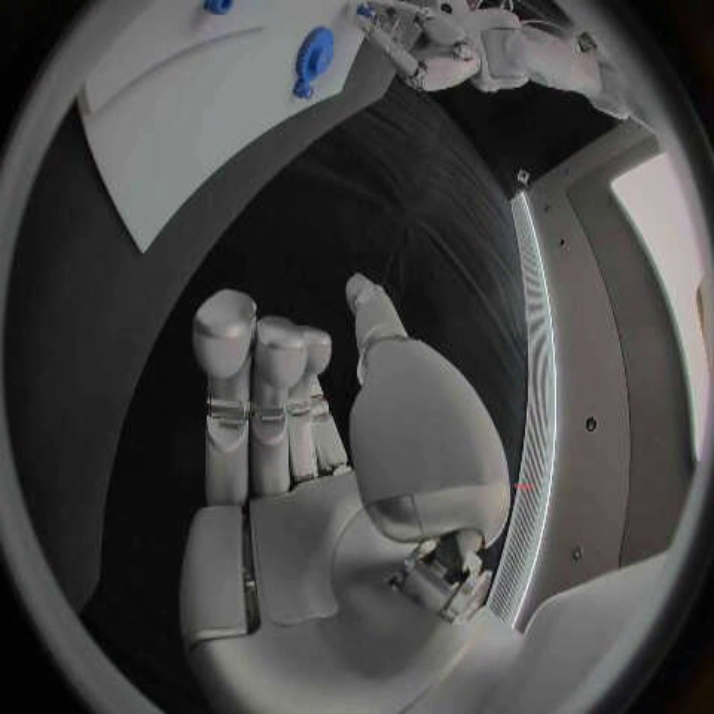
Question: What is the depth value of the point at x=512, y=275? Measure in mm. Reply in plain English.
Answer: The distance between the lens and the point at x=512, y=275 is 1510 mm.

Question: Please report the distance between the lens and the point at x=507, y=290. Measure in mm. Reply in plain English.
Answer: Seen from the camera, the point at x=507, y=290 lies at a depth of 1374 mm.

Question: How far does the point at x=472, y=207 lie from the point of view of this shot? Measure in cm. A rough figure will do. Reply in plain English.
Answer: The depth of the point at x=472, y=207 is 128 cm.

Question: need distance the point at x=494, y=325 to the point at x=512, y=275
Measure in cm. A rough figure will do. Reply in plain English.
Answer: Going straight from the point at x=494, y=325 to the point at x=512, y=275 covers 84 cm.

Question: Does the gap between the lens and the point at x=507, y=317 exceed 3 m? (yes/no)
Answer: No

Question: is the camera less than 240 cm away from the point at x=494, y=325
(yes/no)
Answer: Yes

